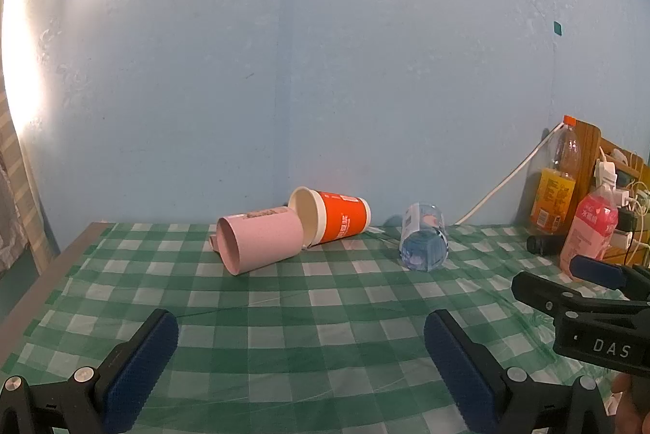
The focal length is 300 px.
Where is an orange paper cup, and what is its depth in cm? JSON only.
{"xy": [329, 215], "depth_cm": 40.8}
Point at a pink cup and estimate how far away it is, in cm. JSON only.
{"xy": [257, 239], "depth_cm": 34.7}
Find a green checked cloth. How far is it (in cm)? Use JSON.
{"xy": [300, 396], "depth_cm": 21.9}
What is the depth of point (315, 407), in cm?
21.0
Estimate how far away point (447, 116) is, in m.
0.444
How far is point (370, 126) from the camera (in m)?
0.445
